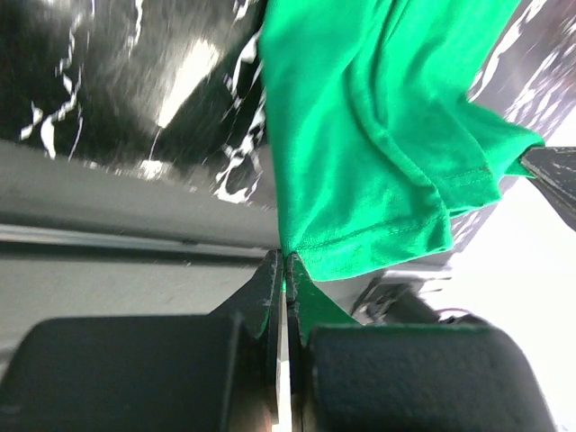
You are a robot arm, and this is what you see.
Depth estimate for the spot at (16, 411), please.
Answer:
approximately 3.0 centimetres
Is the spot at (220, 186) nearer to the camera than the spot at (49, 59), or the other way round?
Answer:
the spot at (49, 59)
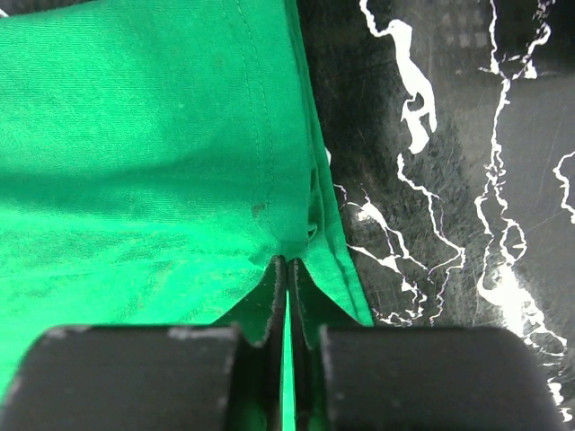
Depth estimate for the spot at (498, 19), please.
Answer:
approximately 12.3 centimetres
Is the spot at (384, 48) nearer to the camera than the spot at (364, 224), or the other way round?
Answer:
the spot at (384, 48)
